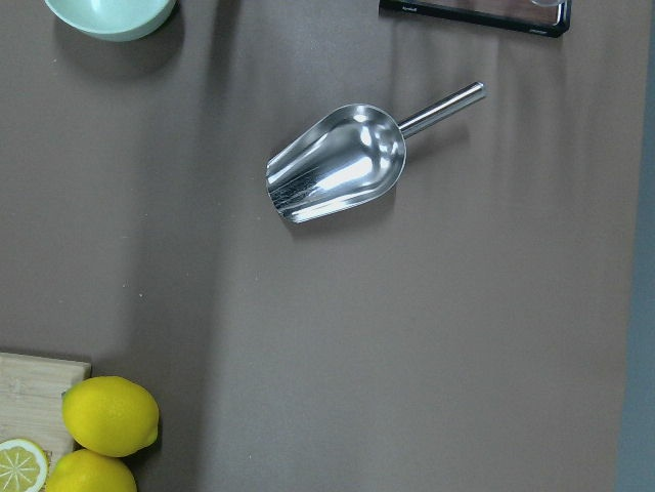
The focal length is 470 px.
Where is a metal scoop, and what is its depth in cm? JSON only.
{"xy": [346, 159], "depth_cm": 48.3}
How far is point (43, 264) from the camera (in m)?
0.480
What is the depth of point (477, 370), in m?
0.504
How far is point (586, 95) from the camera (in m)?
0.534
